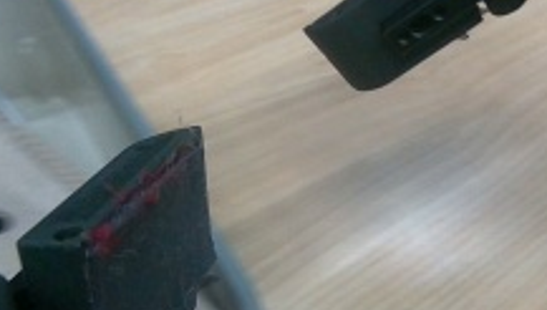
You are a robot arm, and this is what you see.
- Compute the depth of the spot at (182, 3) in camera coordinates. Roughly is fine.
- It's about 41cm away.
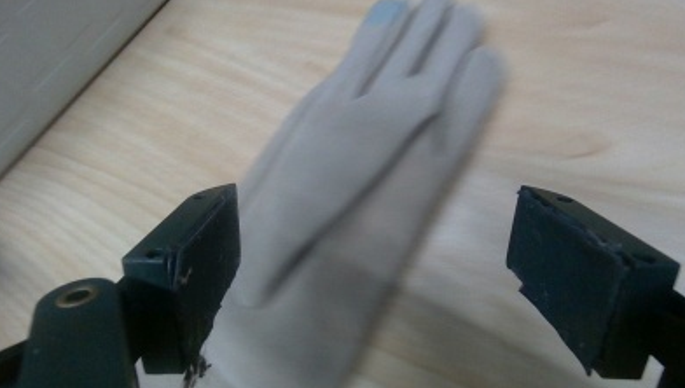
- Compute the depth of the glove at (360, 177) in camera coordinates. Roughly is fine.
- It's about 14cm away.
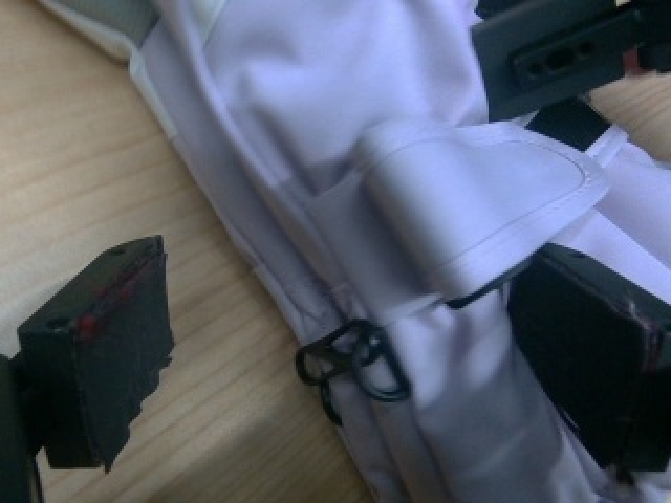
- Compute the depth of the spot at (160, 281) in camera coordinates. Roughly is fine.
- It's about 8cm away.
